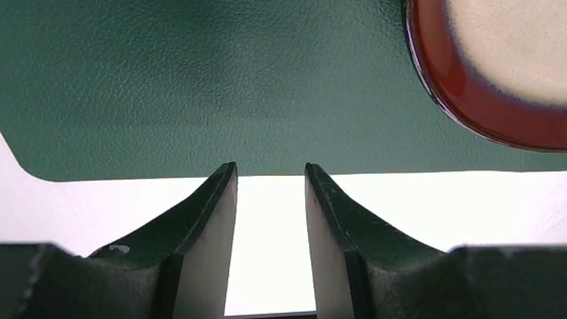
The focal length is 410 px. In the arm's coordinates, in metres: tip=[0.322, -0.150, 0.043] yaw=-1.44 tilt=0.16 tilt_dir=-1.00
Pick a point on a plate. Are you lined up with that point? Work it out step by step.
Plate: at (525, 1)
Where the gripper would land: (259, 118)
Gap right in the image ≈ 0.083 m
Gap up in the image ≈ 0.054 m
Image right, in the arm's axes = (cos(yaw), sin(yaw)) = (cos(-1.44), sin(-1.44)) = (0.130, -0.991)
Image up, in the arm's axes = (-sin(yaw), cos(yaw)) = (0.991, 0.130)
Move = gap right × image right + gap up × image up = 0.083 × (0.130, -0.991) + 0.054 × (0.991, 0.130) = (0.064, -0.075) m
New position = tip + move = (0.322, -0.150) + (0.064, -0.075) = (0.386, -0.225) m
Distance to move = √(0.064² + (-0.075)²) = 0.099 m
Lined up (within 0.02 m)? 0.099 ≥ 0.02, so no
